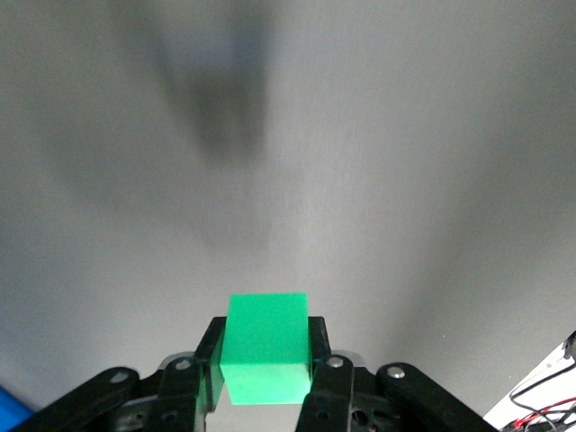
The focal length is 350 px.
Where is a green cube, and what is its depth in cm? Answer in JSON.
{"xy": [265, 362], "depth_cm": 13.1}
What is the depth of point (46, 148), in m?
0.195
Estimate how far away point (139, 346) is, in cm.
33.1
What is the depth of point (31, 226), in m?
0.229
